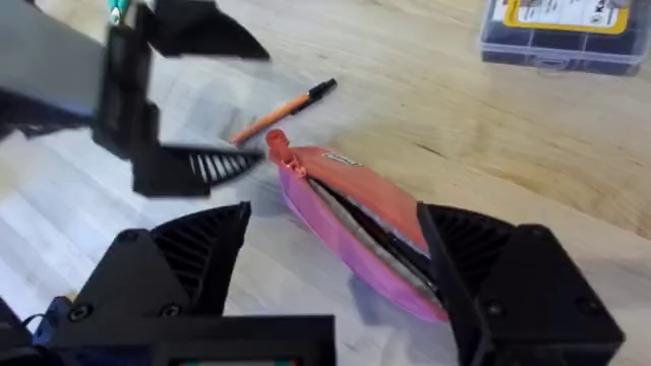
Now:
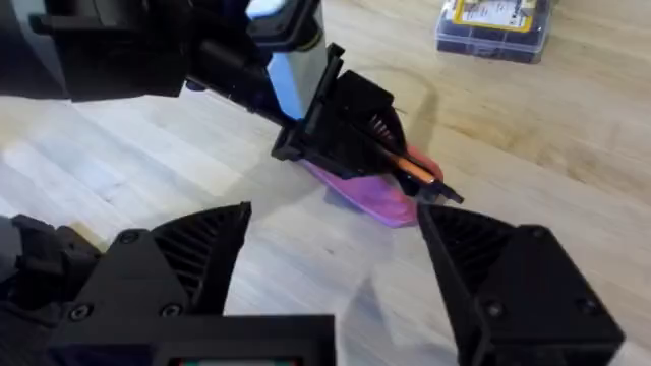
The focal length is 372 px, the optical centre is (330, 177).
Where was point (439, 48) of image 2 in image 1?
[486, 59]
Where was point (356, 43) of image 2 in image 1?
[368, 55]
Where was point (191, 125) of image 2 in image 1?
hidden
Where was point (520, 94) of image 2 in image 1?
[608, 123]
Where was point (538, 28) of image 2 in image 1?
[637, 28]
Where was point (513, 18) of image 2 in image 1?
[597, 13]
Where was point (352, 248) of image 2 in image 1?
[378, 344]
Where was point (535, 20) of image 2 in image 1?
[633, 15]
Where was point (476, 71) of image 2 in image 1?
[540, 90]
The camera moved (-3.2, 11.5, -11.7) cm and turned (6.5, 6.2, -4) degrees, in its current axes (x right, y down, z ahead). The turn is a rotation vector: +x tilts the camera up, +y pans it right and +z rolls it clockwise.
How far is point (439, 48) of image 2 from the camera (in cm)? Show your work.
Match in image 1: (486, 59)
Lens distortion: small
Without the rotation = (486, 59) rotated by (-6.5, -6.2, 4) degrees = (443, 117)
Parallax in y = 117 − 48 = 69 px
Pixels from centre = 117 − 177 = -60 px
Depth = (focal length × move down − pixels from centre × move ahead) / parallax = (372 × 11.5 − (-60) × (-11.7)) / 69 = (4278 − 702) / 69 = 3576 / 69 = 51.8 cm
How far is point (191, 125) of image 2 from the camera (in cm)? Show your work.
Match in image 1: hidden, so can't triangulate
Estimated depth ≈ 57.9 cm
